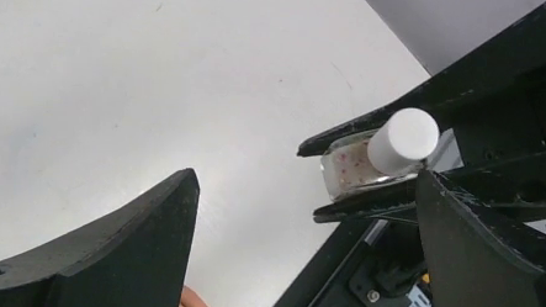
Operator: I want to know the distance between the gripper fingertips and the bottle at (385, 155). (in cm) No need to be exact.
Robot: 3
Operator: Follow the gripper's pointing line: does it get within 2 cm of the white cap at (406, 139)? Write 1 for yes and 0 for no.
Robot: 0
